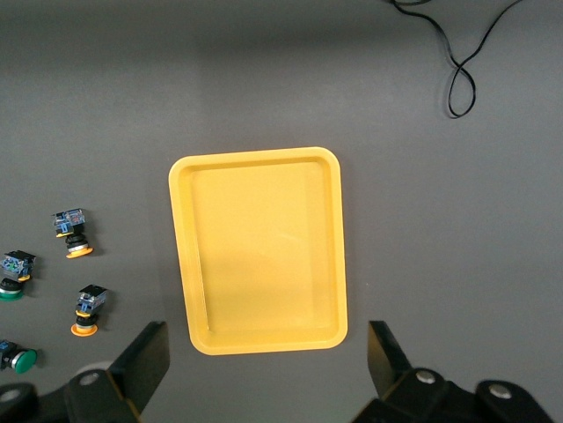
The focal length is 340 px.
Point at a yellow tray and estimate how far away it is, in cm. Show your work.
Location: (257, 213)
Opposite edges: (252, 151), (267, 351)
Span in the image = √((267 - 252)² + (351 - 151)²) = 201 px
Real span ≈ 33.2 cm
Distance = focal length × real span / span in the image = 340 × 33.2 / 201 = 56.2 cm
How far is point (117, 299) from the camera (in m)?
0.598
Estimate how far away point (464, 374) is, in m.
0.605
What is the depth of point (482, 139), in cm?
53.6
